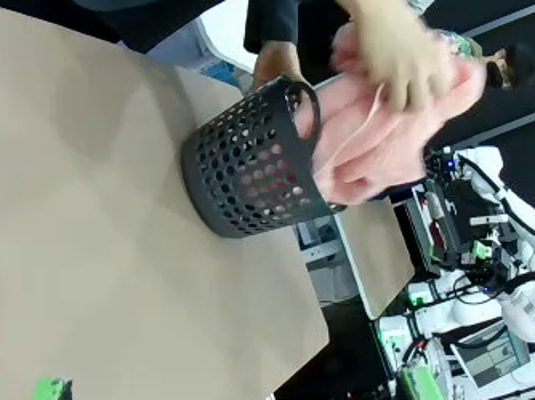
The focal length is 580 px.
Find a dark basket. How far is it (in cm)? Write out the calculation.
Location: (247, 168)
Opposite edges: (241, 101), (273, 228)
Size in the image = √((273 - 241)² + (228 - 101)²) = 131 px
True size ≈ 20.1 cm
Depth = focal length × true size / size in the image = 580 × 20.1 / 131 = 89.0 cm
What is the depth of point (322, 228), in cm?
238.5
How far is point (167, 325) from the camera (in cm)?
73.0
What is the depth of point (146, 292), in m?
0.718
